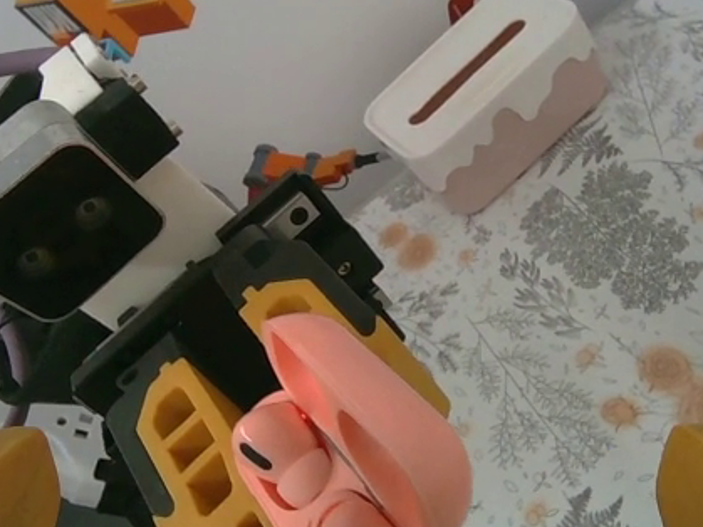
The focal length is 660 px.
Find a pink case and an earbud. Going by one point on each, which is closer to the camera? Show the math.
Pink case: pixel (410, 457), depth ≈ 10.4 cm
Earbud: pixel (275, 440), depth ≈ 13.2 cm
Compare the depths: 10.4 < 13.2
Closer to the camera: pink case
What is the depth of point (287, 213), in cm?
20.7
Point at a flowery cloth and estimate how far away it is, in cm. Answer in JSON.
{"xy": [685, 267], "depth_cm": 44.4}
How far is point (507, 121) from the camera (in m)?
0.545
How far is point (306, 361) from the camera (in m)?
0.128
